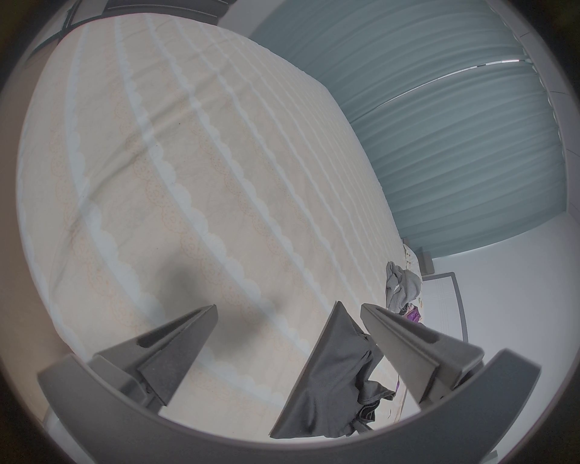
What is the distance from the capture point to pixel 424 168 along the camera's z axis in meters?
1.07

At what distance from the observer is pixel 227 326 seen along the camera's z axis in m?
0.12

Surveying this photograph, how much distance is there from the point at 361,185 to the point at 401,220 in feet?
4.03

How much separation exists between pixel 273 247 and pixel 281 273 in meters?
0.03

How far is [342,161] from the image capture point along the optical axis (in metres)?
0.48

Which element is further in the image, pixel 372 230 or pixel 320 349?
pixel 372 230

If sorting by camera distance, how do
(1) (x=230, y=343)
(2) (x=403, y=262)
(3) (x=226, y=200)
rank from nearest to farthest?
(1) (x=230, y=343), (3) (x=226, y=200), (2) (x=403, y=262)

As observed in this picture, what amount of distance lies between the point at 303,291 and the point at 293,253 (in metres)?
0.05

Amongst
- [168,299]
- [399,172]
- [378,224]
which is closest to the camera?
[168,299]

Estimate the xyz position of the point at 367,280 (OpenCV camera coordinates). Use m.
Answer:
(0.207, 0.129, 0.380)

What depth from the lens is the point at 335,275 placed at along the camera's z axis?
0.897ft

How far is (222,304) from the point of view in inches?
5.05

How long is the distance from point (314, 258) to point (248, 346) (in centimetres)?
15.5

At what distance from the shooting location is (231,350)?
0.390 feet

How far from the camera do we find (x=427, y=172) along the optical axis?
1.07 metres

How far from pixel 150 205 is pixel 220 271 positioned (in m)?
0.09

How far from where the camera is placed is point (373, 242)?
504 millimetres

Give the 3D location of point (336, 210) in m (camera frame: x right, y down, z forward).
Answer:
(0.106, -0.049, 0.340)

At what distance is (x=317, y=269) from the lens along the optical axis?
24.1 cm

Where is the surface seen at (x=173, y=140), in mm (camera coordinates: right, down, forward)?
(-121, -96, 126)

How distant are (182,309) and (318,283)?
18.6 centimetres

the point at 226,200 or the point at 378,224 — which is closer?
the point at 226,200

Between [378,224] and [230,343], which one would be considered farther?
[378,224]
